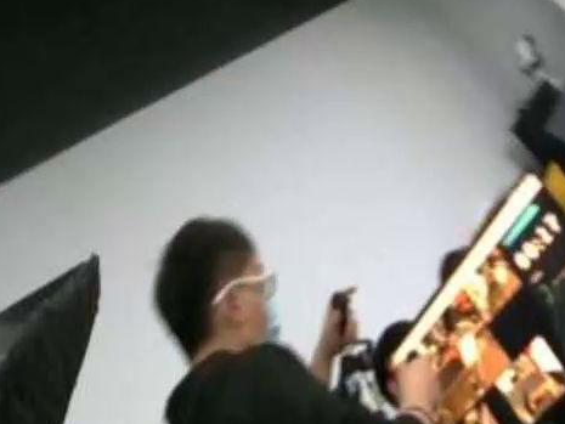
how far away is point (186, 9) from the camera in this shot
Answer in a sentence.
It's 5.22 m away.
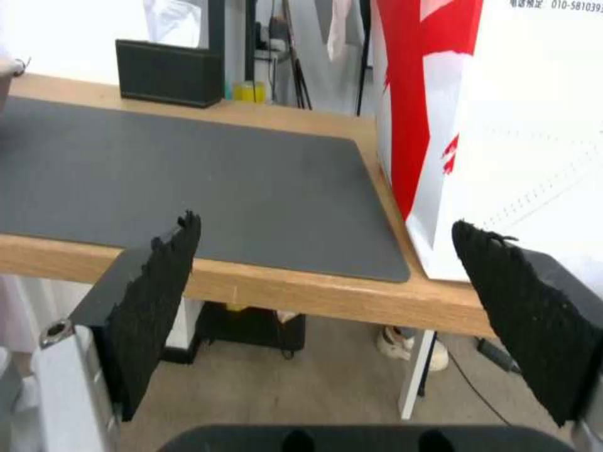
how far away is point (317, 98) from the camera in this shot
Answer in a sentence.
It's 2.94 m away.
